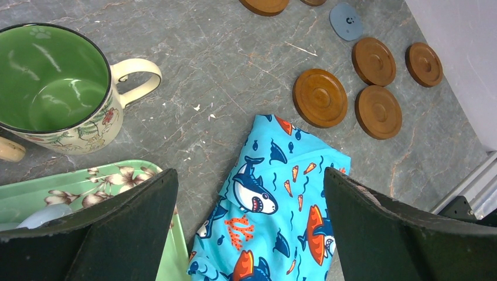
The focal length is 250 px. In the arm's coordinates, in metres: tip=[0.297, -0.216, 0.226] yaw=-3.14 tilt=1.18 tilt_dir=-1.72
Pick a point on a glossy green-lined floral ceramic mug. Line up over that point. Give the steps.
Glossy green-lined floral ceramic mug: pixel (63, 103)
Where the gripper would land: (196, 195)
Gap right in the image ≈ -0.167 m
Gap up in the image ≈ 0.104 m
Image right, in the arm's axes = (cos(yaw), sin(yaw)) = (cos(-3.14), sin(-3.14)) = (-1.000, -0.002)
Image up, in the arm's axes = (-sin(yaw), cos(yaw)) = (0.002, -1.000)
Move = gap right × image right + gap up × image up = -0.167 × (-1.000, -0.002) + 0.104 × (0.002, -1.000) = (0.167, -0.104) m
Target = tip + move = (0.297, -0.216) + (0.167, -0.104) = (0.464, -0.320) m
Distance to move = √(0.167² + (-0.104)²) = 0.197 m
Already lined up (within 0.02 m)? 0.197 ≥ 0.02, so no
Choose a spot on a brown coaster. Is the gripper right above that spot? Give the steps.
Brown coaster: pixel (320, 96)
Where the gripper would land: (196, 195)
Gap right in the image ≈ 0.206 m
Gap up in the image ≈ 0.174 m
Image right, in the arm's axes = (cos(yaw), sin(yaw)) = (cos(-3.14), sin(-3.14)) = (-1.000, -0.002)
Image up, in the arm's axes = (-sin(yaw), cos(yaw)) = (0.002, -1.000)
Move = gap right × image right + gap up × image up = 0.206 × (-1.000, -0.002) + 0.174 × (0.002, -1.000) = (-0.206, -0.174) m
Target = tip + move = (0.297, -0.216) + (-0.206, -0.174) = (0.091, -0.390) m
Distance to move = √((-0.206)² + (-0.174)²) = 0.270 m
Lined up (within 0.02 m)? 0.270 ≥ 0.02, so no
